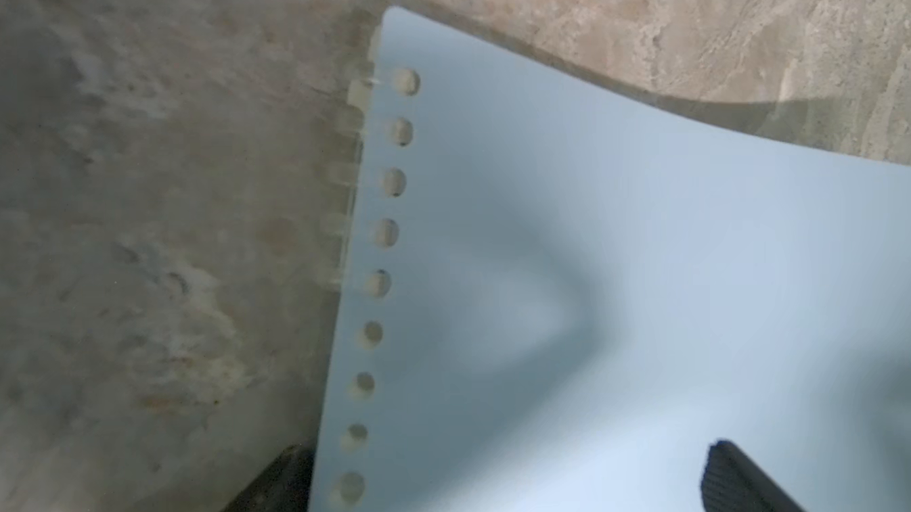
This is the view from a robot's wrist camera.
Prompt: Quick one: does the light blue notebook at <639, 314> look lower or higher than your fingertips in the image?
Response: higher

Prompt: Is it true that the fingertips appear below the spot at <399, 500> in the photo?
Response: no

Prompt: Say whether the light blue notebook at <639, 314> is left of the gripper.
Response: no

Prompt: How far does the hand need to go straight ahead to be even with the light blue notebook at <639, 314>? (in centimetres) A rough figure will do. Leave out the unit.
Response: 4

